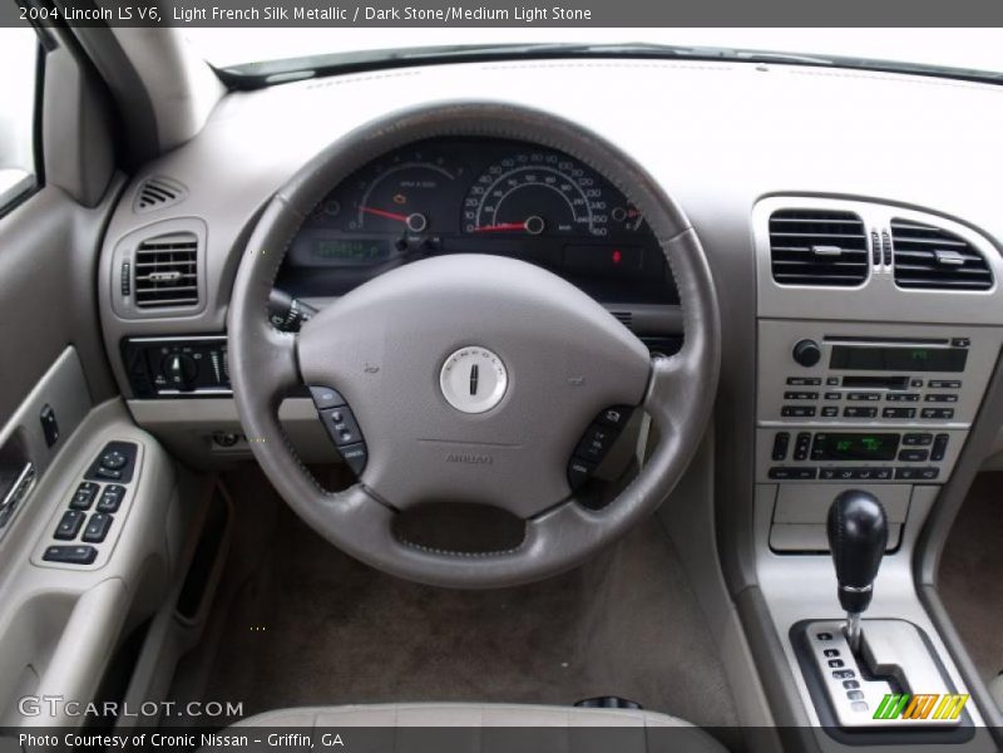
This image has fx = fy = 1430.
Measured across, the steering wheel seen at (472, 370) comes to 0.4 m.
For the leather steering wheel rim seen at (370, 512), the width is 0.4 m.
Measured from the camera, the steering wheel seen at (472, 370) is 1.1 m away.
